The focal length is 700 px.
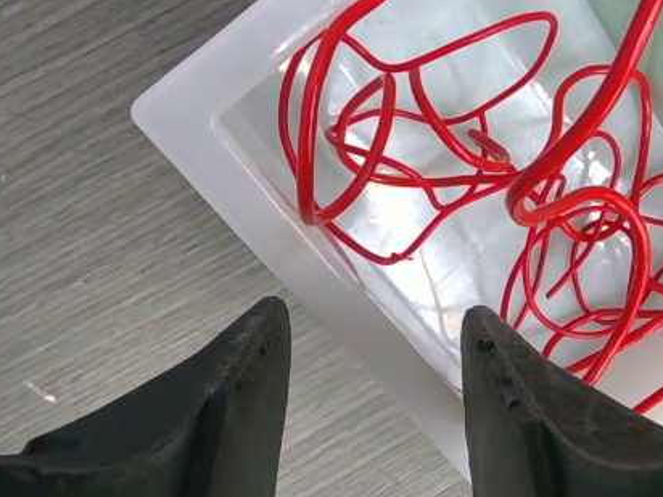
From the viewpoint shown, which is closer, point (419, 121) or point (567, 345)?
point (419, 121)

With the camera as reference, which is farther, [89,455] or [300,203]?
[300,203]

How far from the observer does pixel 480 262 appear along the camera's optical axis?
20.9 cm

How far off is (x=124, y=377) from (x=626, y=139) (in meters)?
0.166

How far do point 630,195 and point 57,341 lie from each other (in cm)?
17.6

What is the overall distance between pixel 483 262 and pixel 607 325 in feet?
0.162

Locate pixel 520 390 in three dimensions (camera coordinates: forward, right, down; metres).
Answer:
(0.092, 0.025, 0.019)

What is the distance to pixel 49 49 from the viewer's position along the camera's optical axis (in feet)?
0.594

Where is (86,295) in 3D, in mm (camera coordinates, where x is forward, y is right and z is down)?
(202, -69, 13)

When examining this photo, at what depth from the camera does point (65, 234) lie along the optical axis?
19.6 centimetres

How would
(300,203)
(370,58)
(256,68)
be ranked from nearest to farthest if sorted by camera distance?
1. (256,68)
2. (300,203)
3. (370,58)

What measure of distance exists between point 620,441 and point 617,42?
15.4 cm

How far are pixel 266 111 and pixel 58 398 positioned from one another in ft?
0.350

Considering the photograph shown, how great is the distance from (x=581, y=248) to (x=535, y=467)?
0.154 meters

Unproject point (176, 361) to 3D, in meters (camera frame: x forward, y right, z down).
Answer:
(0.212, -0.046, 0.033)

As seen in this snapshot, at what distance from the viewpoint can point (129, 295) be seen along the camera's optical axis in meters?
0.204

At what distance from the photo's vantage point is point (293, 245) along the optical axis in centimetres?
12.9

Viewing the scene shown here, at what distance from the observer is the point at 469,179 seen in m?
0.193

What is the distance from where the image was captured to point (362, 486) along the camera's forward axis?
236 millimetres

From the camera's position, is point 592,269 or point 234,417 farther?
point 592,269

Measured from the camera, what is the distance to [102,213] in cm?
19.6

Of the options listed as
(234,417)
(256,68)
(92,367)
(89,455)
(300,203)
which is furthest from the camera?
(92,367)

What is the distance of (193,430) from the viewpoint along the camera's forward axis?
0.081 m
